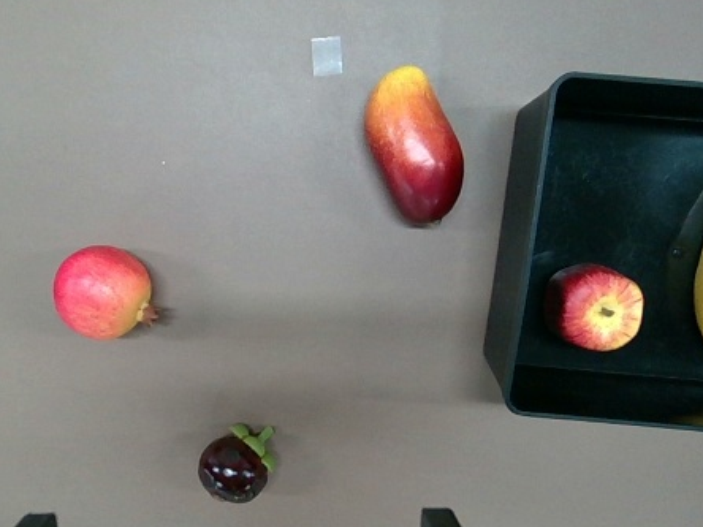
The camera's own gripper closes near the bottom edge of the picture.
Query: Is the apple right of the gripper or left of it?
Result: right
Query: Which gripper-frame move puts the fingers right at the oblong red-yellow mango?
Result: right by 0.109 meters, up by 0.148 meters, forward by 0.307 meters
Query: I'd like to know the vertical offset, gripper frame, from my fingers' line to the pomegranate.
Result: up by 0.036 meters
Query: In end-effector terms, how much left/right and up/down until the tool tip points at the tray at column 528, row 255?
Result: right by 0.181 meters, up by 0.065 meters
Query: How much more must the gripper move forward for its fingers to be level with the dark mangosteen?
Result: 0.346 meters
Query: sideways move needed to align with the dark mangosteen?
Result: left by 0.030 meters
